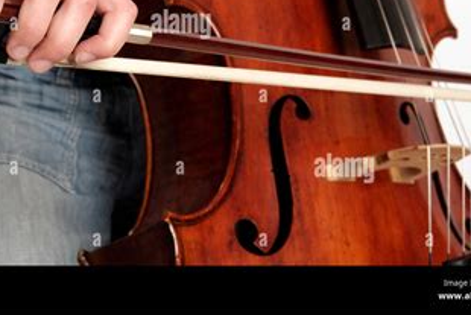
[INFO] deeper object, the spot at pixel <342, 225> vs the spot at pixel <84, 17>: spot at pixel <342, 225>
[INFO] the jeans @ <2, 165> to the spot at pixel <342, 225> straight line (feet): 1
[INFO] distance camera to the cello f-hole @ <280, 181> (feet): 4
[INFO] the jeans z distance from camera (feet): 4
